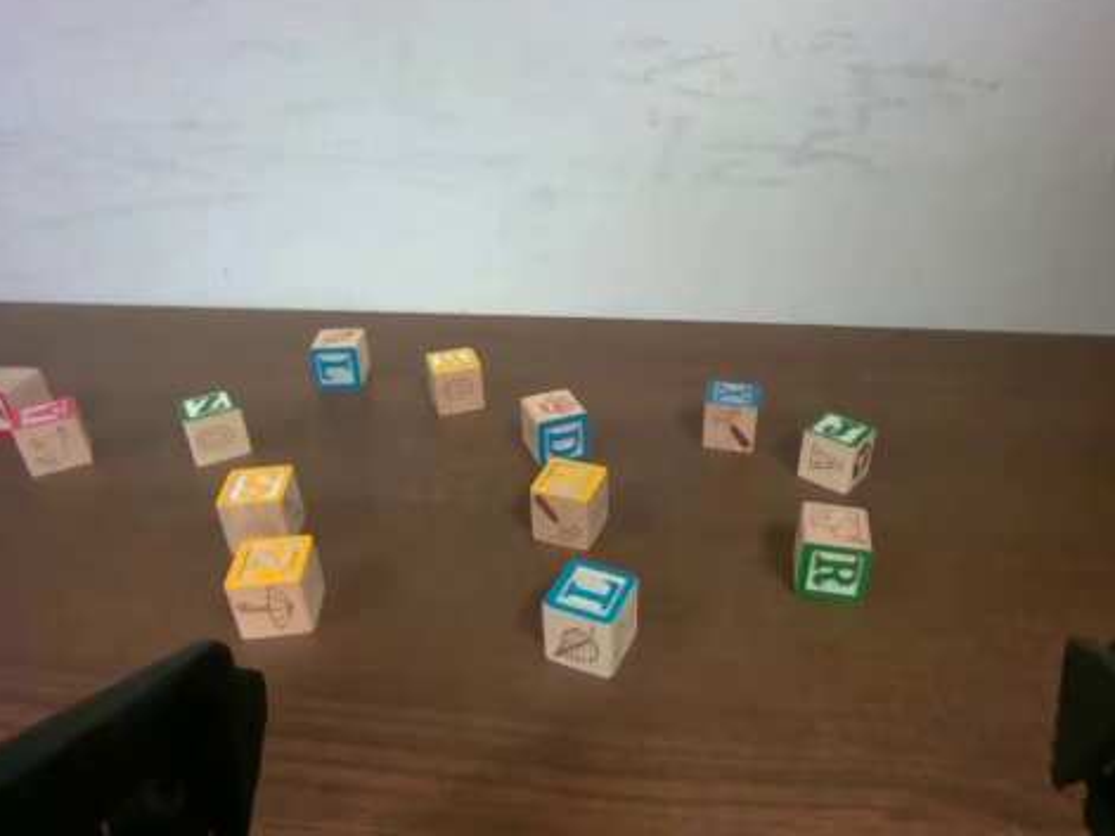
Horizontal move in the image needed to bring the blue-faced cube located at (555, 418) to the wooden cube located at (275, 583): left.
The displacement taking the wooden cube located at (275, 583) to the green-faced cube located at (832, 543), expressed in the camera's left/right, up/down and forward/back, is 23.5cm right, 1.2cm up and 2.5cm forward.
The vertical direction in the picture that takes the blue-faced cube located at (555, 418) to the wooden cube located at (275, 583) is down.
